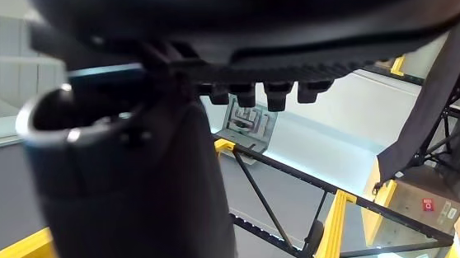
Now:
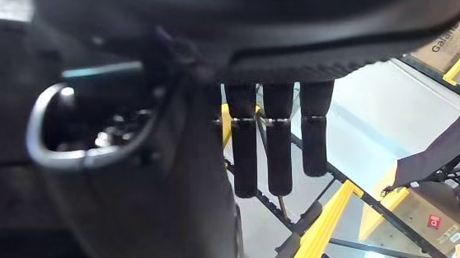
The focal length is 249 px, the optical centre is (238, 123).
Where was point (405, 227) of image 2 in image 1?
[404, 218]
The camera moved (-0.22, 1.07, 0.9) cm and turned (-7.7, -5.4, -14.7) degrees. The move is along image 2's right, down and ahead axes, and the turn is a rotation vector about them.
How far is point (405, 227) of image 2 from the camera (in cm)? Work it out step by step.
Same point in image 1: (404, 218)
Lens distortion: small
Without the rotation = (404, 218) rotated by (7.7, 5.4, 14.7) degrees = (403, 228)
Parallax in x = 403 - 405 = -2 px, too small to triangulate
Depth by eye: about 113.5 cm
